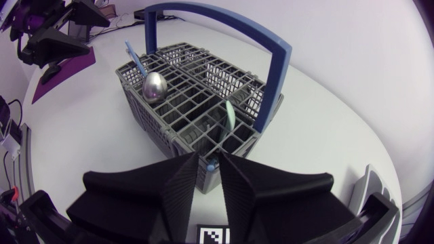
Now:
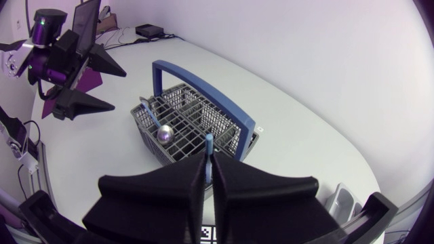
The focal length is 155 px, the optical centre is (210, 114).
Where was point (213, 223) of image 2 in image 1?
[225, 223]
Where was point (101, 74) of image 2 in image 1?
[95, 54]
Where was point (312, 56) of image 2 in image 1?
[324, 28]
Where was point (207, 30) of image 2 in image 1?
hidden
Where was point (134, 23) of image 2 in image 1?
[133, 9]
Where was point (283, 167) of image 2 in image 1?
[306, 146]
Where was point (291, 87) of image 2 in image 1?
[303, 63]
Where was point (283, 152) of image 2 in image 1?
[304, 129]
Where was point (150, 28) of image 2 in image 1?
hidden
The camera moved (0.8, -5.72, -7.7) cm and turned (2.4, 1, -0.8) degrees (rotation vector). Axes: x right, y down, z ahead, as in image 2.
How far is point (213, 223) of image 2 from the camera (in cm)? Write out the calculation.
In image 1: (225, 223)
Lens distortion: too large to triangulate
Estimated depth: about 25.7 cm
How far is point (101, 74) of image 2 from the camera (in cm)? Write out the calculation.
In image 1: (95, 54)
Lens distortion: too large to triangulate
Estimated depth: about 57.0 cm
